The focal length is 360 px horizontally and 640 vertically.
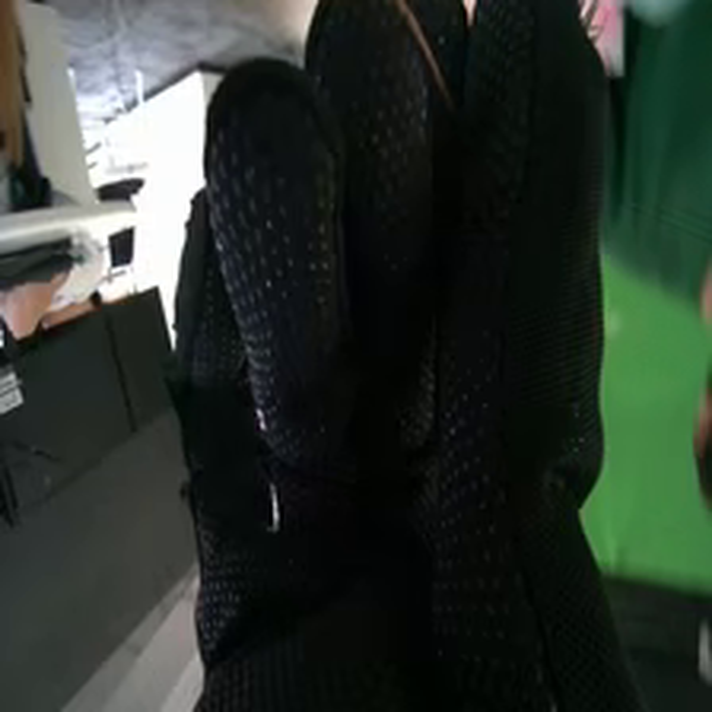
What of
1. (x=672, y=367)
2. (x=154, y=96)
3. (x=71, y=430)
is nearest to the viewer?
(x=71, y=430)

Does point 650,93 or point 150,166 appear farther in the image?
point 150,166

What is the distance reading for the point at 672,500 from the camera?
4.086 feet

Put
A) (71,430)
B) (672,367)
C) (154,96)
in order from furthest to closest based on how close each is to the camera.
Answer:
1. (154,96)
2. (672,367)
3. (71,430)

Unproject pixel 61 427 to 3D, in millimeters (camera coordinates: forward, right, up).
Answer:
(581, -486, -68)

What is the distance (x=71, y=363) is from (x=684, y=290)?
1.082 metres

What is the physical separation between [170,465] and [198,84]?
255.5 cm

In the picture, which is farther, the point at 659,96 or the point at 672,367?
the point at 672,367

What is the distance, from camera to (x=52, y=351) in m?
0.574

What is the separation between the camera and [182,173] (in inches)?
114.90

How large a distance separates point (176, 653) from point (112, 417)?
250.4 cm

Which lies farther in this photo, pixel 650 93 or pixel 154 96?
pixel 154 96

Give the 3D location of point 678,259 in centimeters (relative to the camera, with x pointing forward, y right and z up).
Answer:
(64.6, 57.9, 9.7)

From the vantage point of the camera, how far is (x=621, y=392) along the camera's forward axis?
1.201m

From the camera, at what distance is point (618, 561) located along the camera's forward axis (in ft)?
4.393

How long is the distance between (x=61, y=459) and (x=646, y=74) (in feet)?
3.537

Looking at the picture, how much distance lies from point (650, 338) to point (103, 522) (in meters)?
1.504

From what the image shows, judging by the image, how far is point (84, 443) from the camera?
604 millimetres

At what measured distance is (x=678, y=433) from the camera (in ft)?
3.917

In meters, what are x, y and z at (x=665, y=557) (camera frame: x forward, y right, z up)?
(1.299, 1.118, -0.420)

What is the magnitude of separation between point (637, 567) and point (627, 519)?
13.0 centimetres

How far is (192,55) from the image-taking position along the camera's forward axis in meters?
2.640

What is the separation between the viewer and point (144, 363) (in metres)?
0.687
